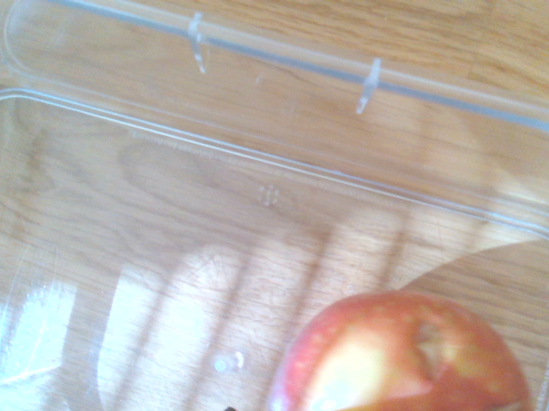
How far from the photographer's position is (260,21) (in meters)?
0.180

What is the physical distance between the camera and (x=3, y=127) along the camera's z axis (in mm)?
184

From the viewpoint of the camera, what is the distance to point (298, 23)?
18.0 centimetres
